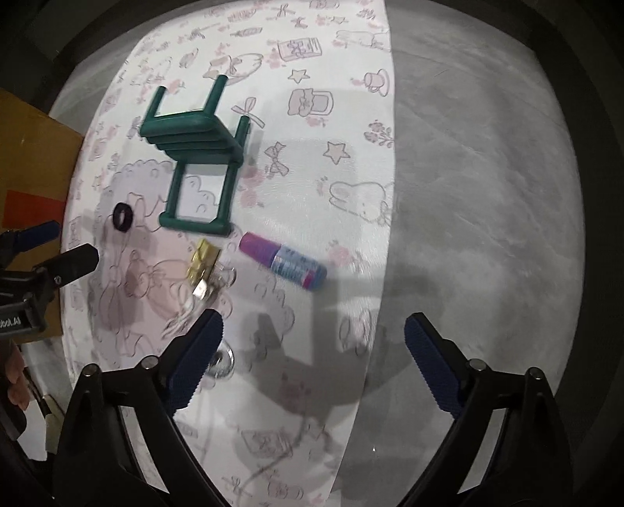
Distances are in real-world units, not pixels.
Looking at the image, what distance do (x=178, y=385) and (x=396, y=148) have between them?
0.637 feet

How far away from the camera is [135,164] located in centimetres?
18.1

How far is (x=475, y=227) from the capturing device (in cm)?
15.6

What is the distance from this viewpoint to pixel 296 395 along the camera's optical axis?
0.518 feet

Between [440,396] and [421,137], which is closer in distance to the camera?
[440,396]

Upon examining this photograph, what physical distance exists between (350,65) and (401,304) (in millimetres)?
209

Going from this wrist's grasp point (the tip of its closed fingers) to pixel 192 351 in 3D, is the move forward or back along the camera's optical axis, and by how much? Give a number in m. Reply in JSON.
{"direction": "back", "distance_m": 0.049}

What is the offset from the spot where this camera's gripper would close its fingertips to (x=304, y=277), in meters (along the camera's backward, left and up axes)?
(-0.016, 0.006, 0.019)

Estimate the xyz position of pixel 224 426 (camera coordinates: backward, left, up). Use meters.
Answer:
(-0.160, 0.078, -0.158)

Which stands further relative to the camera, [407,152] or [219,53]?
[219,53]

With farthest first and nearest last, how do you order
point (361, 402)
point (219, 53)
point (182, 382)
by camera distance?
point (219, 53), point (361, 402), point (182, 382)

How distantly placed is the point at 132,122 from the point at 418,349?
32.8 centimetres

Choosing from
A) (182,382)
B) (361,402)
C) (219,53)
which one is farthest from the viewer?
(219,53)

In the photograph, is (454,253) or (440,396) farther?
(454,253)

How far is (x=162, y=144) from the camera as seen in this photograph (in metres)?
0.14

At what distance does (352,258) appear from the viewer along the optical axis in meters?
0.16

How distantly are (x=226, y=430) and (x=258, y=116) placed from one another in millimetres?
275

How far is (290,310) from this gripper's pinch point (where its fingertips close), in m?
0.04

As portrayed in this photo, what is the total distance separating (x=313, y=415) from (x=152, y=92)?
0.36 metres

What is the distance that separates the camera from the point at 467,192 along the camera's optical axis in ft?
0.52

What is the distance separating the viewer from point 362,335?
0.517ft

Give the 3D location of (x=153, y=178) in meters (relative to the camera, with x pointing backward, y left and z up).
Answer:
(-0.178, 0.145, 0.064)

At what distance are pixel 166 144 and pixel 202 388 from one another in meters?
0.20

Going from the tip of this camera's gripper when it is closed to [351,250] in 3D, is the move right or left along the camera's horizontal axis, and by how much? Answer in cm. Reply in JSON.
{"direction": "right", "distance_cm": 2.5}

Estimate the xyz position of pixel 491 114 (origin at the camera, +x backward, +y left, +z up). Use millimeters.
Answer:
(-160, -178, 133)

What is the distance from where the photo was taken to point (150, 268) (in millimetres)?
172

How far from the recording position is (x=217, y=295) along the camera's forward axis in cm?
16.7
